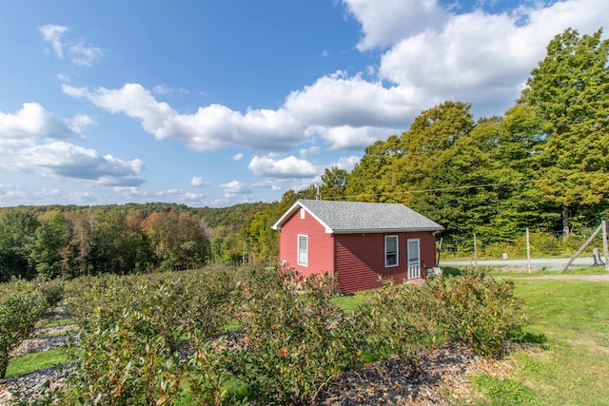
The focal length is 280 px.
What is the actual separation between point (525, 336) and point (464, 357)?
6.18 feet

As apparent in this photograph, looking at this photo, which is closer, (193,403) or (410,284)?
(193,403)

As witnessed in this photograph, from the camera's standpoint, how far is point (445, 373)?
4.14 metres

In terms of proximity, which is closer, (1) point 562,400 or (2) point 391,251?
(1) point 562,400

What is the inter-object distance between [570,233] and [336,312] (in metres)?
23.1

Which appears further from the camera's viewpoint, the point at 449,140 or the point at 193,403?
the point at 449,140

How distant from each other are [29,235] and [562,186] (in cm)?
4891

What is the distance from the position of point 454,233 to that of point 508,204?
4252 mm

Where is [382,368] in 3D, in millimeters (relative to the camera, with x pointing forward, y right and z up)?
(3707, 1024, -2186)

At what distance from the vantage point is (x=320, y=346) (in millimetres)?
3035

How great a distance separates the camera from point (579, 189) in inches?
691

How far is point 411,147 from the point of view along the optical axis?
27.5 meters

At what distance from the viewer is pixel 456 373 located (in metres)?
4.17

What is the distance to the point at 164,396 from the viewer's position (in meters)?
1.96

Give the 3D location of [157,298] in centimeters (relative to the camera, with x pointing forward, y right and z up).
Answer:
(357, -187, -121)

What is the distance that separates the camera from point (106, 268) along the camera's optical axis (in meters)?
36.8

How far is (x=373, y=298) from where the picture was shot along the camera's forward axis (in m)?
4.18

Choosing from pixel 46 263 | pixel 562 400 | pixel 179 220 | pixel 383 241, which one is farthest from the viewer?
pixel 179 220

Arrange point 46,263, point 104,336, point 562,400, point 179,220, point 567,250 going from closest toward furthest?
point 104,336 → point 562,400 → point 567,250 → point 46,263 → point 179,220

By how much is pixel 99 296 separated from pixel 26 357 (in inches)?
85.9

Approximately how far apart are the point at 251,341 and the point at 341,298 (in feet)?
26.5

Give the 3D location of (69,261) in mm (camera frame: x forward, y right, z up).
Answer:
(32375, -27048, -6803)

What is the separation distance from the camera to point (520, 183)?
20188mm
